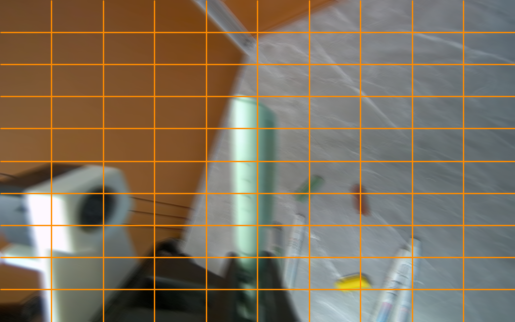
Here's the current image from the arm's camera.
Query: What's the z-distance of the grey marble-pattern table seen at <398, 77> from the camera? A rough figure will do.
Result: 32cm.
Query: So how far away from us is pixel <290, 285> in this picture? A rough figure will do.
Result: 34cm.
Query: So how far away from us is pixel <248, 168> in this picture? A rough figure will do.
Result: 7cm.
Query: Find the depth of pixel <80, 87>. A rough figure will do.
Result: 43cm.
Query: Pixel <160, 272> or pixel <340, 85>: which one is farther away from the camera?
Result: Pixel <340, 85>.
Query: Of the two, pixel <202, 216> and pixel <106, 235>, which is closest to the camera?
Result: Pixel <106, 235>.
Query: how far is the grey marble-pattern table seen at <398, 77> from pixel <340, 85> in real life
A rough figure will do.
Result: 9cm.
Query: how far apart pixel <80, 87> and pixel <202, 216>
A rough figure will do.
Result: 42cm.
